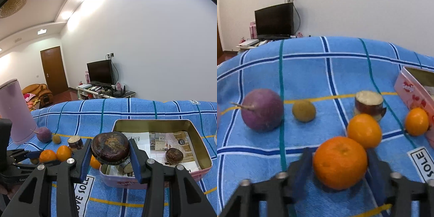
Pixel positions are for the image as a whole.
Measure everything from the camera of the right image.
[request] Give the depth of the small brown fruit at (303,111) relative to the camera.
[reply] I'd estimate 145 millimetres.
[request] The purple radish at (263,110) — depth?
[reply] 111 millimetres or so.
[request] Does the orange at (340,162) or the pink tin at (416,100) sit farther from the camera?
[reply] The pink tin.
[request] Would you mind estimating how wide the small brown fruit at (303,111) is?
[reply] Probably around 29 millimetres.
